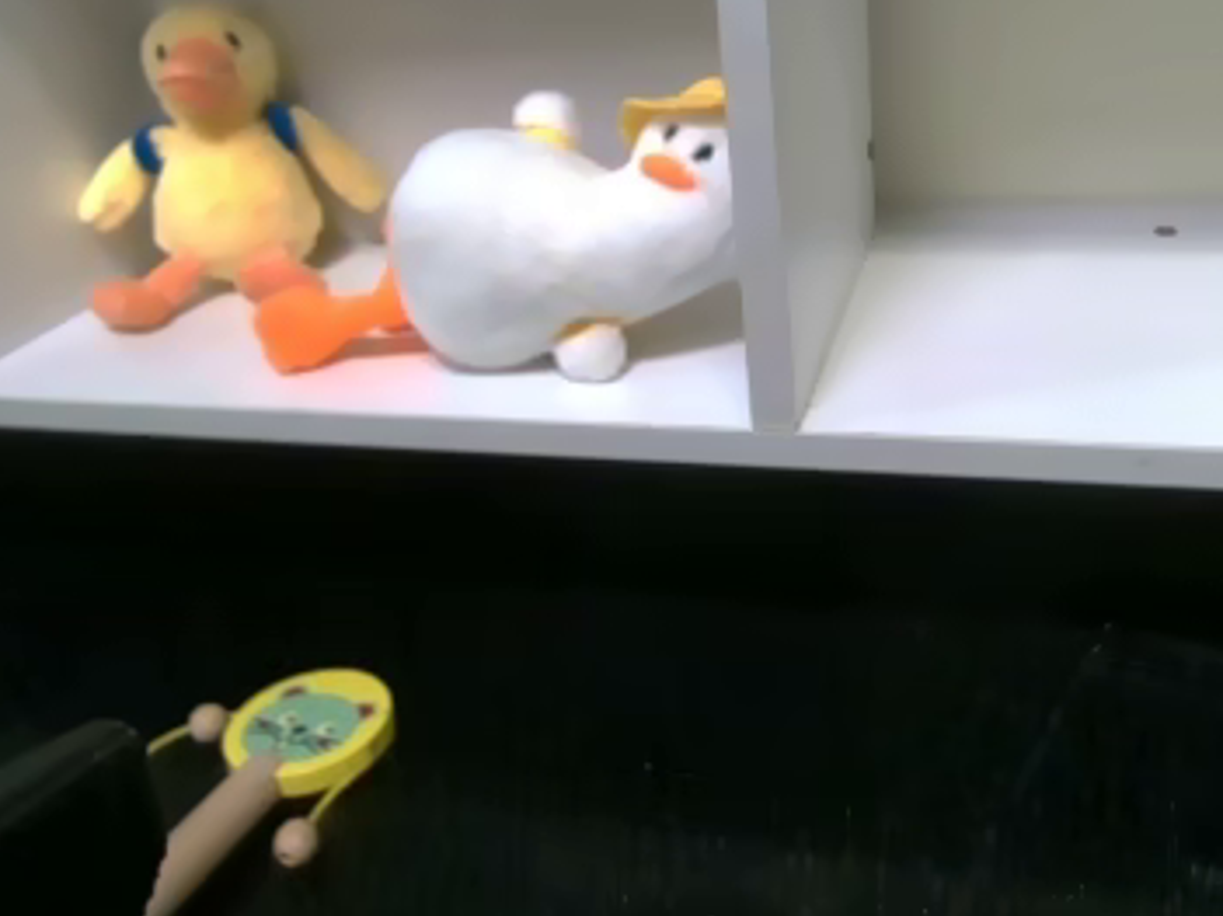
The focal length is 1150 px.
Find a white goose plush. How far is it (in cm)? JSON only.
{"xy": [555, 249], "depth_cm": 34.3}
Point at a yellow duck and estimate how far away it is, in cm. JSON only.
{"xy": [238, 207], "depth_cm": 44.8}
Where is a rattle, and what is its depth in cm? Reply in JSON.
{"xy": [308, 729], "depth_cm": 34.0}
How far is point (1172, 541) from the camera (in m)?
0.403
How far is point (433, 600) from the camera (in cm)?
41.4
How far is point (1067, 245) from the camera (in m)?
0.427
